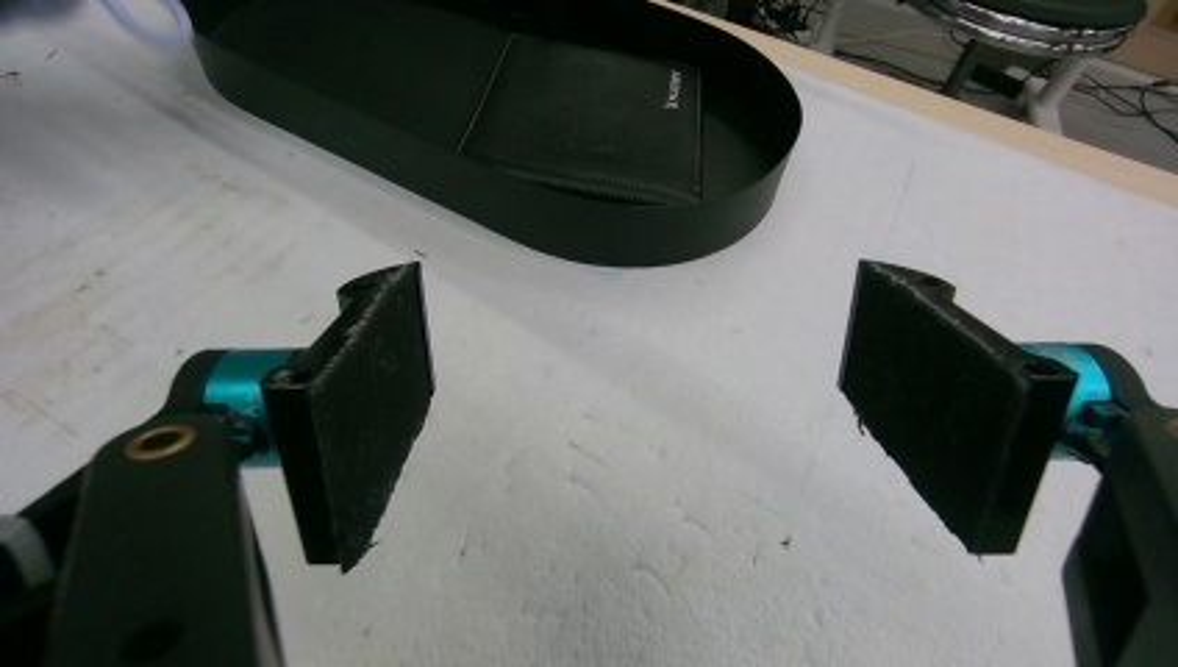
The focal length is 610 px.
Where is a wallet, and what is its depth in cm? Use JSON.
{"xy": [598, 118], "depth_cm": 26.8}
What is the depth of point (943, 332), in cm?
8.7
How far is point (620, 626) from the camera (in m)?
0.15
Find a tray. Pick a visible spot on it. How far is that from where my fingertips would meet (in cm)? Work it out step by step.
Where the fingertips would meet: pixel (635, 379), depth ≈ 11.2 cm
Tray: pixel (626, 226), depth ≈ 21.0 cm
Forward = object depth − fingertip depth = 21.0 − 11.2 = 9.8 cm
Right of the fingertips ≈ 0.5 cm
Down from the fingertips ≈ -4.6 cm
Distance = √(forward² + right² + down²) = √(9.8² + 0.5² + (-4.6)²) = 10.8 cm
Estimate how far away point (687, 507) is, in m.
0.17
